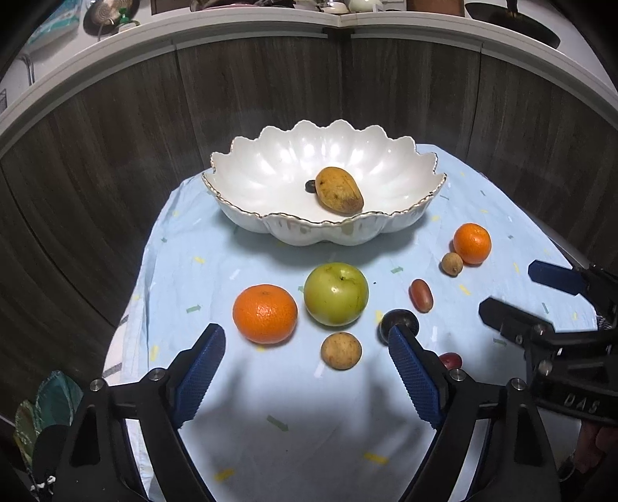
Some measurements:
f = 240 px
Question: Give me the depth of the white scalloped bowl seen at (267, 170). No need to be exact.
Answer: about 33 centimetres

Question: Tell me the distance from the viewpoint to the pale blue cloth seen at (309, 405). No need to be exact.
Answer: about 14 centimetres

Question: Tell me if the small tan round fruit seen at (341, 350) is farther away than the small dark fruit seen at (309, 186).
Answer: no

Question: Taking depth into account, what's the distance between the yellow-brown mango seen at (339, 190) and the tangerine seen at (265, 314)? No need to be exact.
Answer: about 16 centimetres

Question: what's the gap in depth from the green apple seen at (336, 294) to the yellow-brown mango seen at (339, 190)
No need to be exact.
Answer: about 9 centimetres

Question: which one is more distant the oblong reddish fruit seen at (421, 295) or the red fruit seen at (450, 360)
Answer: the oblong reddish fruit

